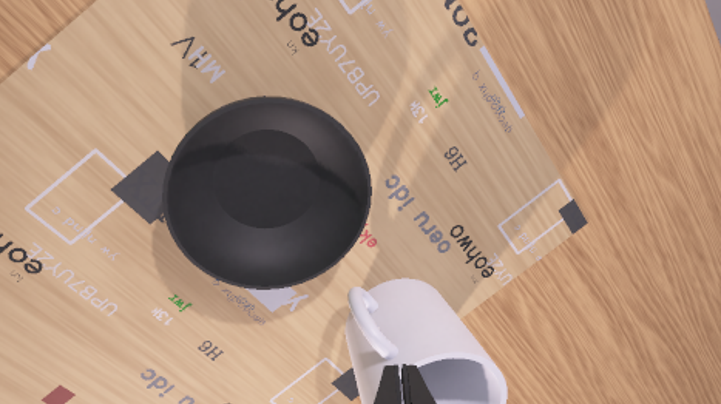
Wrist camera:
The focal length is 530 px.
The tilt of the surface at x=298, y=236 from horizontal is 34 deg.
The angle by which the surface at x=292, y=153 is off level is 0 deg.
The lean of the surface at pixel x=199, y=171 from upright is 57 deg.
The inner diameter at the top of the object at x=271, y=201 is 12 cm.
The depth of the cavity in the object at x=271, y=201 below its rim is 3 cm.
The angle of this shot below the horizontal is 63 deg.
